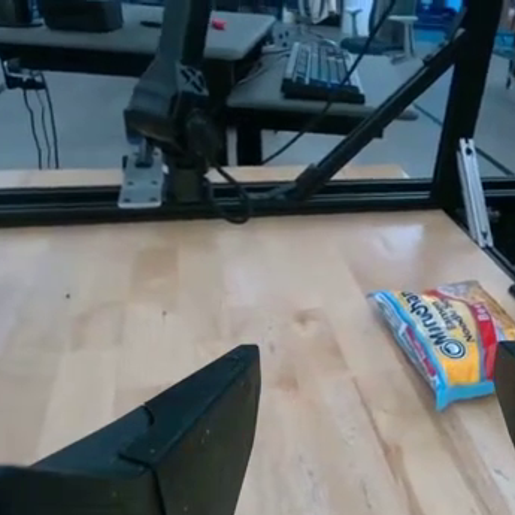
Question: If the gripper moves 10 cm in the direction it points, is it still short of the packet at [450, 323], or not?
Answer: yes

Question: I'm aiming for the packet at [450, 323]: left or right from here?
Answer: Looks like right.

